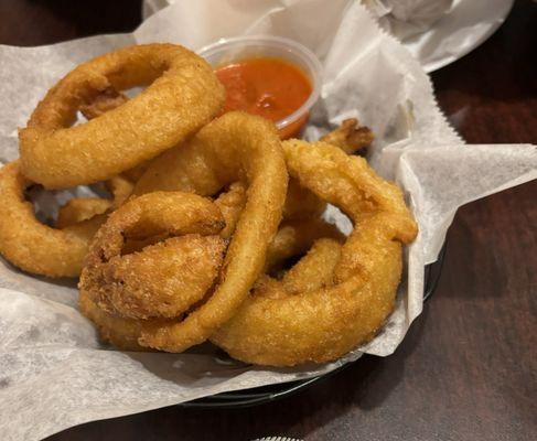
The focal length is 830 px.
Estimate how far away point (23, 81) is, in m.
0.441
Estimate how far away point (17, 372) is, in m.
0.338
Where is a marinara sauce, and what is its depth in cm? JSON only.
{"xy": [266, 89], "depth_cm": 45.4}
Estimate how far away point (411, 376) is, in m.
0.359
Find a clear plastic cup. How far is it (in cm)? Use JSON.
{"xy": [275, 51], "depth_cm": 46.6}
